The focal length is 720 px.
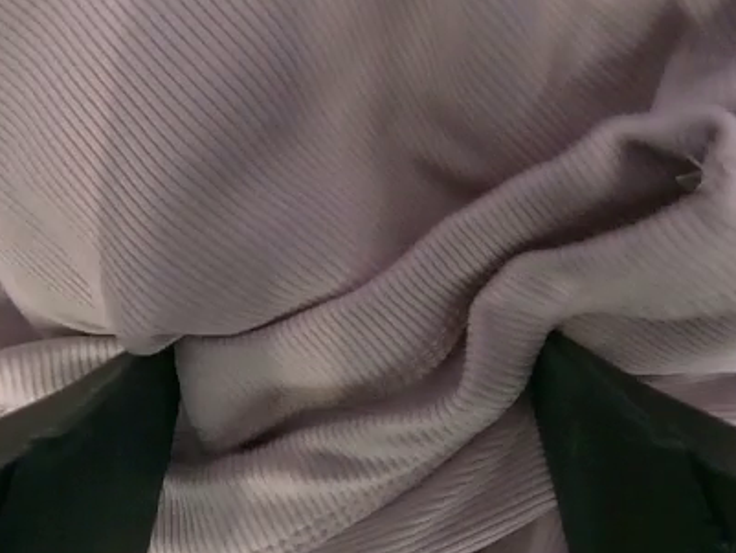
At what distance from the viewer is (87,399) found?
0.106 meters

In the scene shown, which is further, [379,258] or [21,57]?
[379,258]

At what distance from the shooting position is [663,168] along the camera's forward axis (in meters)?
0.111

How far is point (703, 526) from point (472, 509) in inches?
2.31

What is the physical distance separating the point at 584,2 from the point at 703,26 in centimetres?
2.0

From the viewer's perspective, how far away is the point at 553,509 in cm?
13.5

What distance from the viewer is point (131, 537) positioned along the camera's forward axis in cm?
11.8

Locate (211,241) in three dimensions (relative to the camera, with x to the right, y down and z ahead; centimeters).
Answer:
(-2.5, -0.6, 11.3)

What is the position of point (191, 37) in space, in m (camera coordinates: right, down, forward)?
(-0.025, -0.034, 0.101)

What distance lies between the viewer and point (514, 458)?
13.1cm

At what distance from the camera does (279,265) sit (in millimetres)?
116

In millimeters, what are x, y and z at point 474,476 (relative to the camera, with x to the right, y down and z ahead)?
(19, 36, 130)

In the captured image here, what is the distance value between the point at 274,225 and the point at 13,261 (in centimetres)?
4.4

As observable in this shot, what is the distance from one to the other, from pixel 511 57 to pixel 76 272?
0.078 meters

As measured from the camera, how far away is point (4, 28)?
0.324 feet

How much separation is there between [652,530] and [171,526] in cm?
8.4

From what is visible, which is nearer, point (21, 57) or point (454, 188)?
point (21, 57)

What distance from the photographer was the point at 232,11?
101 millimetres

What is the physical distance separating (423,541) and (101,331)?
0.068 meters

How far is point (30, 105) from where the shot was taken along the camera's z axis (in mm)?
103
